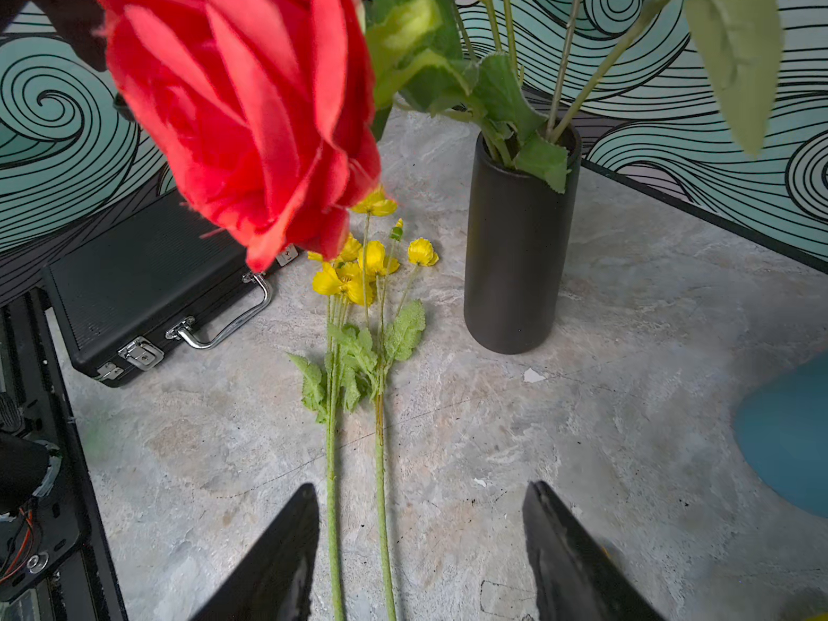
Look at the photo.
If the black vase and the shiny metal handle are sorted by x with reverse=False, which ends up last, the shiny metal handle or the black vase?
the black vase
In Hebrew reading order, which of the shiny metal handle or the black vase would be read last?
the shiny metal handle
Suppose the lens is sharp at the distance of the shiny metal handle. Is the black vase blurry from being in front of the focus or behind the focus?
in front of the focus
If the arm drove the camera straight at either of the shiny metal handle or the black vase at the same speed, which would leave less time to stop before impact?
the black vase
